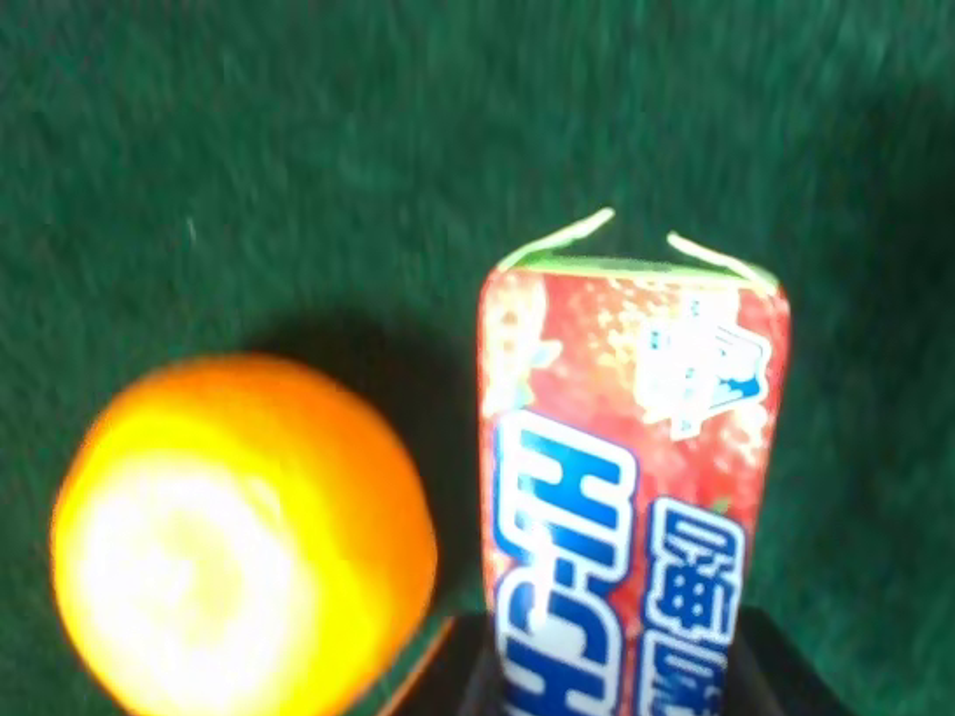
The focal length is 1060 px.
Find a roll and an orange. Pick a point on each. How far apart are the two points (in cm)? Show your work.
Roll: at (630, 508), depth ≈ 10.1 cm
Orange: at (237, 543), depth ≈ 19.1 cm
Difference in the image plane ≈ 6.6 cm
Depth difference = 19.1 − 10.1 = 9.0 cm
Distance = √(difference in the image plane² + depth difference²) = √(6.6² + 9.0²) = 11.2 cm
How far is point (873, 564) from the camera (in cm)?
23.8
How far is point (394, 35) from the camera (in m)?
0.230
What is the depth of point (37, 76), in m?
0.241
